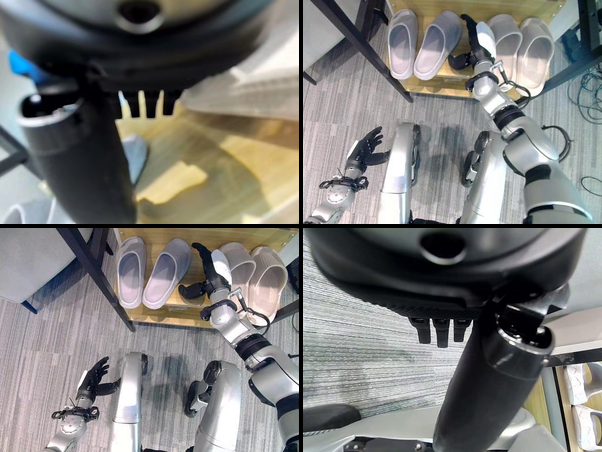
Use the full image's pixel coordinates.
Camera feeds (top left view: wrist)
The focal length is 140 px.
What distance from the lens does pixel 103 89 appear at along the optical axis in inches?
2.39

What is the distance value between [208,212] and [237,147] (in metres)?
0.041

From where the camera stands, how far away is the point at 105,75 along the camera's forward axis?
0.054 m

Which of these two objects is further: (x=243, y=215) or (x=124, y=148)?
(x=124, y=148)

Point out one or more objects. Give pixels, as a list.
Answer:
- wooden shelf (201,154)

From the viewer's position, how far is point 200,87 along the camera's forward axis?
0.125 meters

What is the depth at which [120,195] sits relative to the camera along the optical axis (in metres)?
0.066

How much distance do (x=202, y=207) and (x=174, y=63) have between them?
0.078m

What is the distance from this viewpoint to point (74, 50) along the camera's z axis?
0.149 feet

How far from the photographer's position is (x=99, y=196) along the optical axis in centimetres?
6.0

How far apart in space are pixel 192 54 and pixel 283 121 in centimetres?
6.9

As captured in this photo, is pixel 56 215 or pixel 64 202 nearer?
pixel 64 202

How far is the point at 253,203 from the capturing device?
0.204ft

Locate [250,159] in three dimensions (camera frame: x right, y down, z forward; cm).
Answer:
(5.5, 2.6, 7.6)

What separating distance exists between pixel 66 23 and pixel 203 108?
0.373ft

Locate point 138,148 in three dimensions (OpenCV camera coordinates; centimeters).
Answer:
(-1.4, 4.6, 17.5)

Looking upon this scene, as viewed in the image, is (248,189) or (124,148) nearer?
(248,189)

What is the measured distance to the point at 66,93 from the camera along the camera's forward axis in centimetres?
5.3
